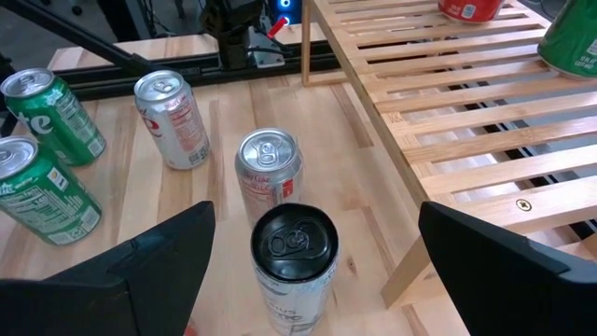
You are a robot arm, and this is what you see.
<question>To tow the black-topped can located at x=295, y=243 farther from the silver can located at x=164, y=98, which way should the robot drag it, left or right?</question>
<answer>right</answer>
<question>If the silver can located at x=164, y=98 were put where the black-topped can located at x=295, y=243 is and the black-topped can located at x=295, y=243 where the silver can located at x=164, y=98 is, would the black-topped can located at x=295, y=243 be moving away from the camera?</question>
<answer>yes</answer>
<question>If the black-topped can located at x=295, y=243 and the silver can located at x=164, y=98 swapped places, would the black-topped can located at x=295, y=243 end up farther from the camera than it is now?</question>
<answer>yes</answer>
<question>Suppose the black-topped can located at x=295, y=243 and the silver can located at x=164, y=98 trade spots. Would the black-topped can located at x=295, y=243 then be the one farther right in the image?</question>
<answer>no</answer>
